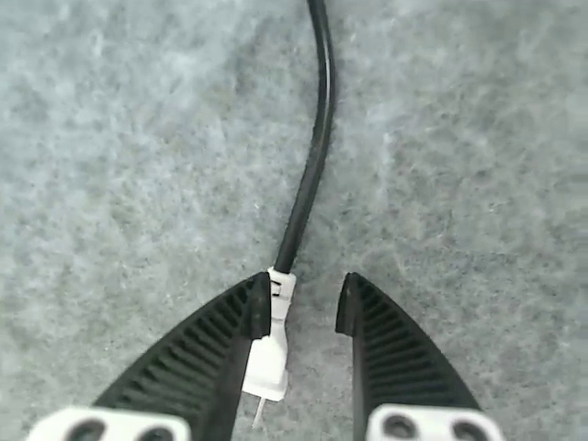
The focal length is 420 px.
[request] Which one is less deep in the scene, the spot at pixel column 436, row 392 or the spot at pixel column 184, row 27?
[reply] spot at pixel column 436, row 392
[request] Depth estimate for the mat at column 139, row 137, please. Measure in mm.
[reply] 133
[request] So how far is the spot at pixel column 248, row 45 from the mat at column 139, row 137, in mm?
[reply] 45
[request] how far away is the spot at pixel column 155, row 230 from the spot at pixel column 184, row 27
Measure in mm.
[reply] 64
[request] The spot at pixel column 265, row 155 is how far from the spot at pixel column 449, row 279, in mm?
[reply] 72
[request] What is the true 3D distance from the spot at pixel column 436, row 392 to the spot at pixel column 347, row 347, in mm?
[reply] 61
